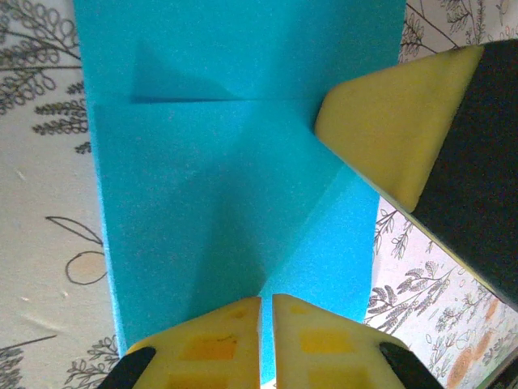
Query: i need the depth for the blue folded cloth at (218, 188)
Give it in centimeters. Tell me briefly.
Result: 8.0 centimetres or so.
